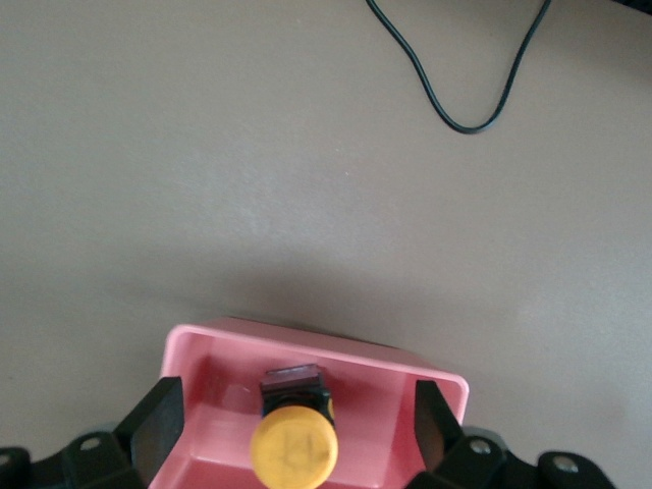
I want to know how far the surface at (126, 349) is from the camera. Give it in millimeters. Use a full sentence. The estimated depth of the surface at (126, 349) from the camera is 245 millimeters.
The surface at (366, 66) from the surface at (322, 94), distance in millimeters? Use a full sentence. A straight line from the surface at (366, 66) to the surface at (322, 94) would be 34 millimeters long.
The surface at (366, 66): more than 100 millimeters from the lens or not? Yes.
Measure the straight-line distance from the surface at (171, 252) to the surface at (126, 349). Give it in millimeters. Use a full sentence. In the real scene, the surface at (171, 252) and the surface at (126, 349) are separated by 67 millimeters, point to point.
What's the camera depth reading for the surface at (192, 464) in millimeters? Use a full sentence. In camera coordinates, the surface at (192, 464) has a depth of 240 millimeters.
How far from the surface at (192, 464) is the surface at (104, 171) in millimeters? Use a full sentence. The estimated distance from the surface at (192, 464) to the surface at (104, 171) is 188 millimeters.
